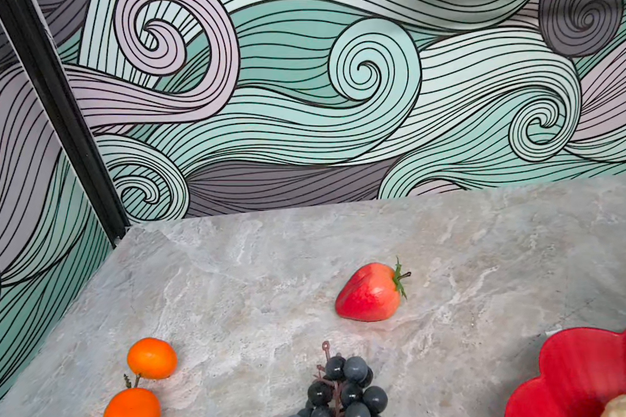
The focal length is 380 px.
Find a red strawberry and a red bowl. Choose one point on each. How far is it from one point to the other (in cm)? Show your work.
Red strawberry: at (368, 301), depth ≈ 39.3 cm
Red bowl: at (595, 362), depth ≈ 31.2 cm
Difference in the image plane ≈ 18.7 cm
Depth difference = 39.3 − 31.2 = 8.1 cm
Distance = √(difference in the image plane² + depth difference²) = √(18.7² + 8.1²) = 20.4 cm
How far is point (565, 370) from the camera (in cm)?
30.8
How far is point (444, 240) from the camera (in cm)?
52.0
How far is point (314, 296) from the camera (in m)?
0.455
